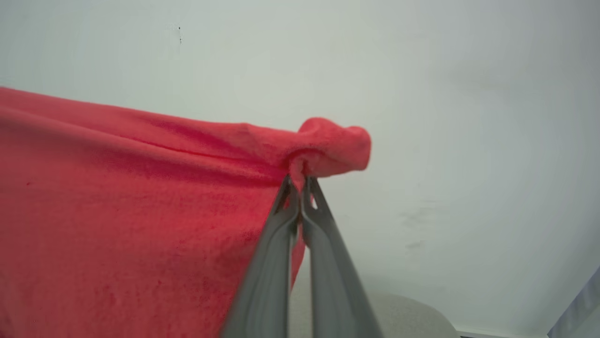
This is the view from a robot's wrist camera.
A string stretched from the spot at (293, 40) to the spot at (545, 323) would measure one thousand one hundred eighteen millimetres.
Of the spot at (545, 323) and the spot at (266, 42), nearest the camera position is the spot at (266, 42).
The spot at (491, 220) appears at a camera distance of five hundred seventy-five millimetres.
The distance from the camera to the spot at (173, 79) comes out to five hundred seventy-six millimetres.
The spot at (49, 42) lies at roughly five hundred ninety-seven millimetres from the camera.
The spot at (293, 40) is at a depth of five hundred five millimetres.
